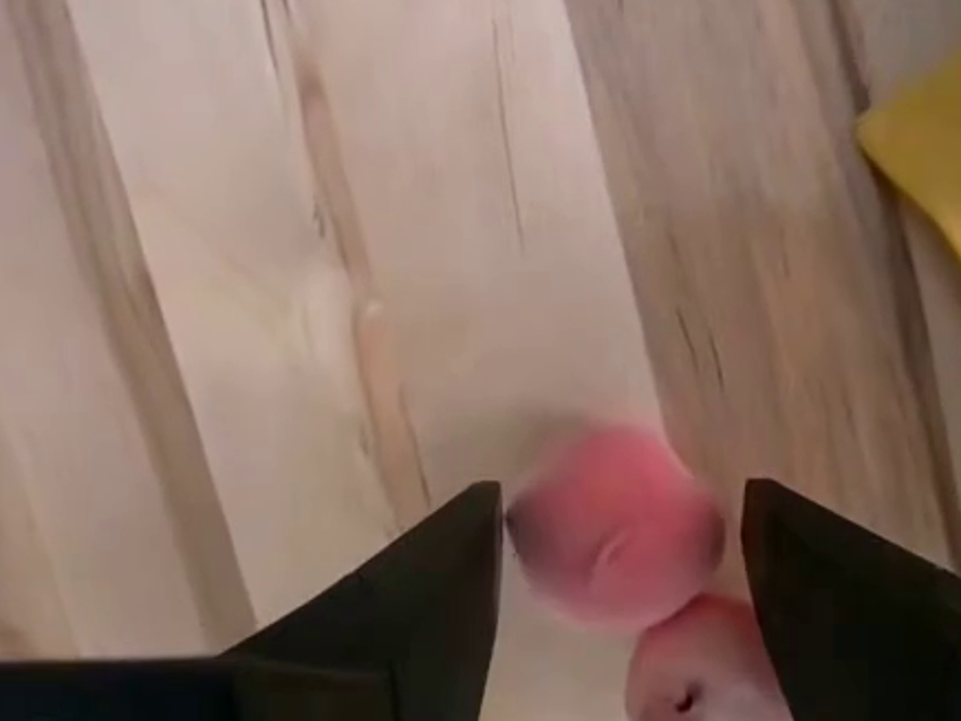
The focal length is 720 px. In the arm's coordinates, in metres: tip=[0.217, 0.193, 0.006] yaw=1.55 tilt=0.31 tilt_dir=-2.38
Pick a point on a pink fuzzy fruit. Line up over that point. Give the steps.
Pink fuzzy fruit: pixel (611, 521)
Where the gripper would land: (636, 504)
Offset right in the picture ≈ -0.004 m
Offset up in the picture ≈ -0.003 m
Picture right, in the arm's axes = (cos(yaw), sin(yaw)) = (cos(1.55), sin(1.55)) = (0.021, 1.000)
Picture up, in the arm's axes = (-sin(yaw), cos(yaw)) = (-1.000, 0.021)
Move = offset right × picture right + offset up × picture up = -0.004 × (0.021, 1.000) + (-0.003) × (-1.000, 0.021) = (0.003, -0.004) m
New position = tip + move = (0.217, 0.193) + (0.003, -0.004) = (0.220, 0.189) m
Distance to move = √(0.003² + (-0.004)²) = 0.005 m
Lined up to begin with (within 0.02 m)? 0.005 < 0.02, so yes
